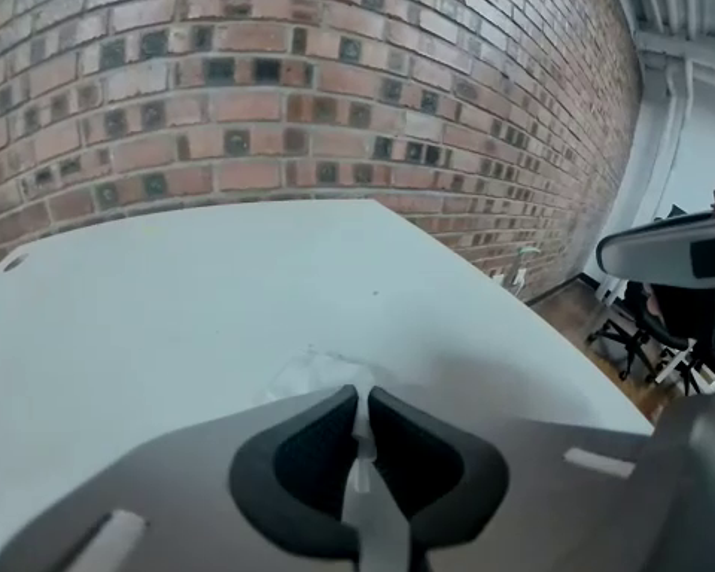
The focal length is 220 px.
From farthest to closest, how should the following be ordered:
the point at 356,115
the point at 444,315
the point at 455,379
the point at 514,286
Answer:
1. the point at 514,286
2. the point at 356,115
3. the point at 444,315
4. the point at 455,379

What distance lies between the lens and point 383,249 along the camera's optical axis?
27.1 cm

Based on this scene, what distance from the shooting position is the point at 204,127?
0.276m

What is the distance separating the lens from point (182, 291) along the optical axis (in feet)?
0.557

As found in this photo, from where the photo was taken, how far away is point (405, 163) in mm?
462

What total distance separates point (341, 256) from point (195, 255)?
0.538 ft

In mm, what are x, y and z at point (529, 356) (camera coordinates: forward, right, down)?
(151, 138, 58)

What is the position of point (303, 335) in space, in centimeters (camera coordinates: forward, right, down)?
(15.2, -3.8, 3.5)

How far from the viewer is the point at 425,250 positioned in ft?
0.917

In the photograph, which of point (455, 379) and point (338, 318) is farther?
point (338, 318)

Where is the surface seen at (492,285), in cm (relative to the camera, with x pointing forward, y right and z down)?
(23.1, 15.2, 0.0)

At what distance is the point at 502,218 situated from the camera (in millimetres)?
726

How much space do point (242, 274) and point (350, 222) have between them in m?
0.186

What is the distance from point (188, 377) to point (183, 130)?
1.272 feet

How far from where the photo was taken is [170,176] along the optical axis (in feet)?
0.966

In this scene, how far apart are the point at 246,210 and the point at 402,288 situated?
0.946 feet

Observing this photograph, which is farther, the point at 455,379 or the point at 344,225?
the point at 344,225

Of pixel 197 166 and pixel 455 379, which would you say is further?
pixel 197 166

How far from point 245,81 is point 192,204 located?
232mm

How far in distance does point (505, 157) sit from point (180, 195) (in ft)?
2.800

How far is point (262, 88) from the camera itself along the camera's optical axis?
277 millimetres

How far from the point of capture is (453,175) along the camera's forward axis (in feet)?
1.743

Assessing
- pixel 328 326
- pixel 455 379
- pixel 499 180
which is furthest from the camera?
pixel 499 180
